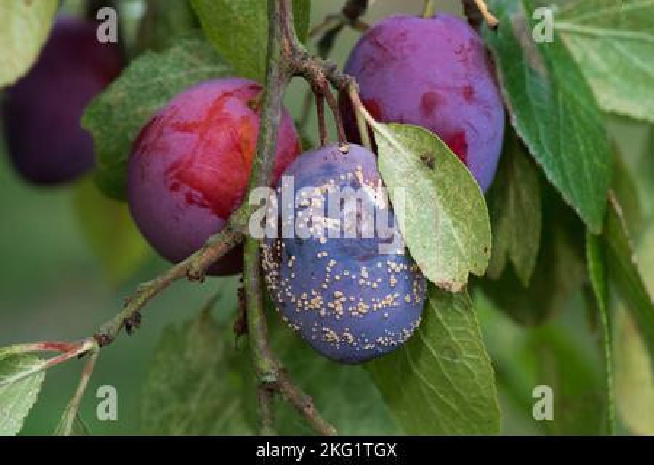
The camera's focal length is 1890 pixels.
The distance from the camera to the diseased plum at (x=337, y=263) is 40 cm.
As far as I can tell, the green leaf at (x=603, y=316) is 48 cm from the camera.
Between the spot at pixel (x=189, y=269) and the spot at pixel (x=204, y=58), the nearer to the camera turns out to be the spot at pixel (x=189, y=269).
The z-distance from the camera to the red-blushed fruit at (x=199, y=166) is 43 cm.
Measured in 3D, the distance from the spot at pixel (x=189, y=269) to the green leaf at (x=603, y=316) is 13 cm.
As far as I can tell, the small stem at (x=167, y=279) is 40 cm from the camera.
Taking depth into account, the small stem at (x=167, y=279) and the diseased plum at (x=337, y=263) are 4 cm apart.
The spot at pixel (x=462, y=76) appears at a camera distance of 44 cm.
